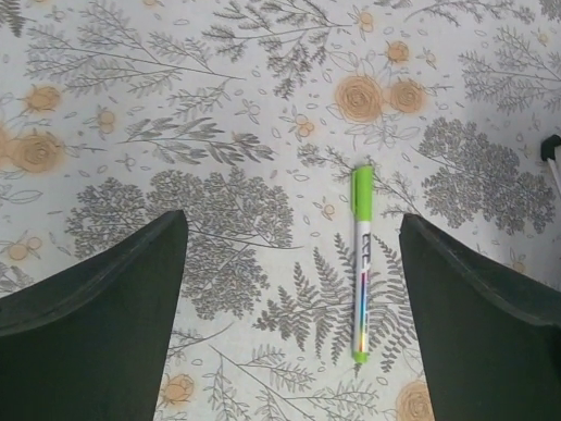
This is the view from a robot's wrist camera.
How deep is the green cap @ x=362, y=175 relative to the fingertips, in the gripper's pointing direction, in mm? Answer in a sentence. The remaining forward travel before the fingers are even with the green cap @ x=362, y=175 is 140 millimetres.
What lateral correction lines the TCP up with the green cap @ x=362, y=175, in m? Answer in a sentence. The side offset from the fingertips to the green cap @ x=362, y=175 works out to 0.047 metres to the right.
